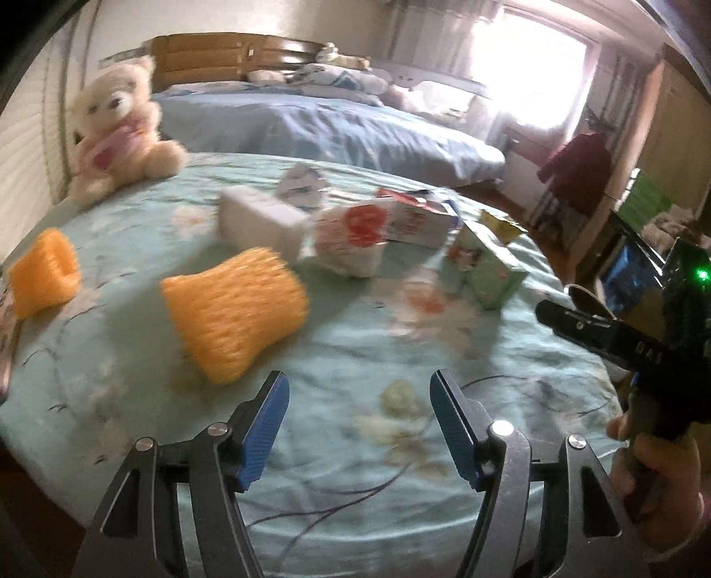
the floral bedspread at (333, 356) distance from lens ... 20 cm
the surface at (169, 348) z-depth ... 16 cm
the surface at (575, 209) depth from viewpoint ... 161 cm
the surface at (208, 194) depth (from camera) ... 32 cm
